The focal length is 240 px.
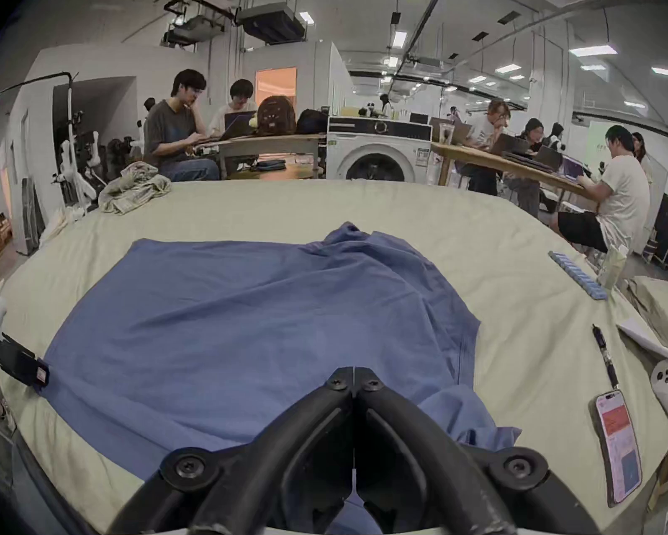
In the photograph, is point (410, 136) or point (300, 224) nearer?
point (300, 224)

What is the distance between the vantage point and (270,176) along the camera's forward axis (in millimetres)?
1666

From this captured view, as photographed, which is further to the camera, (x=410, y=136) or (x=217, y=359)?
(x=410, y=136)

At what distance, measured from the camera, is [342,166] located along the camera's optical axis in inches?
50.95

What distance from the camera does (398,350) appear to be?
247 mm

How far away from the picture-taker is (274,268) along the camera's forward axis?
0.365 meters

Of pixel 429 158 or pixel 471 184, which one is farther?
pixel 471 184

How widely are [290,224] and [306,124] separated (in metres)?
1.118

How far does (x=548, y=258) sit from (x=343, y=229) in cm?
52.4

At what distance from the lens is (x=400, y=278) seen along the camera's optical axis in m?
0.322

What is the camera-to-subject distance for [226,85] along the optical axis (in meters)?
4.243

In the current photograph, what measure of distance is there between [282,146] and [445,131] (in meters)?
0.981

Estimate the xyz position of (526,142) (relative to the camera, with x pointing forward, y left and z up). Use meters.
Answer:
(1.215, -1.421, 0.946)

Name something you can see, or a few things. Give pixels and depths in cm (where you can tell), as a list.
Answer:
- pen (604, 352)
- phone (618, 444)
- shirt (233, 326): 27.0 cm

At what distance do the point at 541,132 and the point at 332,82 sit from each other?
17.713 ft

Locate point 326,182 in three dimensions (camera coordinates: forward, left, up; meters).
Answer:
(0.903, 0.032, 0.337)

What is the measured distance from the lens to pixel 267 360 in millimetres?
235

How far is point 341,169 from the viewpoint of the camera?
4.280 ft
